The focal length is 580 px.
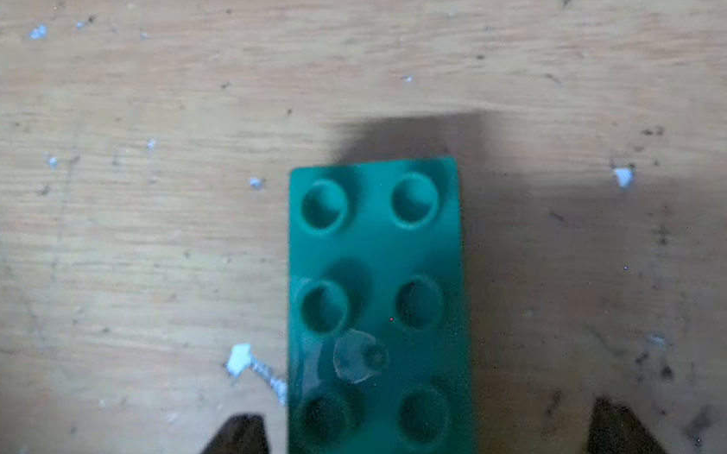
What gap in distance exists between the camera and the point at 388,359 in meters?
0.094

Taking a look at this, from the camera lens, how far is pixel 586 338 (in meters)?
0.112

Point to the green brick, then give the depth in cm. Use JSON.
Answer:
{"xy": [382, 369], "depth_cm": 9.4}

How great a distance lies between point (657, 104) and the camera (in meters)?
0.112

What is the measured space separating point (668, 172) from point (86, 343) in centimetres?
12.4

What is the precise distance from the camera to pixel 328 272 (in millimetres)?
97

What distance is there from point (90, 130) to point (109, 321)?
4.0 centimetres

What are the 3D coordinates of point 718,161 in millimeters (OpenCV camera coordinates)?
(70, -12, 109)

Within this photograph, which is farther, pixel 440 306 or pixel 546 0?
pixel 546 0

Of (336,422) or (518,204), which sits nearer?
(336,422)

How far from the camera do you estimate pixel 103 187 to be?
13.6cm

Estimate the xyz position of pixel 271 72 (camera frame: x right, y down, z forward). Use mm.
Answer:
(-20, -33, 130)

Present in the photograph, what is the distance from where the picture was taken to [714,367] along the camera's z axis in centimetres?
10.7

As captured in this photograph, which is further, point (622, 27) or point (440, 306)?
point (622, 27)

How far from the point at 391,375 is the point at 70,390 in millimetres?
76

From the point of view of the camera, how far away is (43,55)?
0.142 meters

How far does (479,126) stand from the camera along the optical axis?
11.9cm
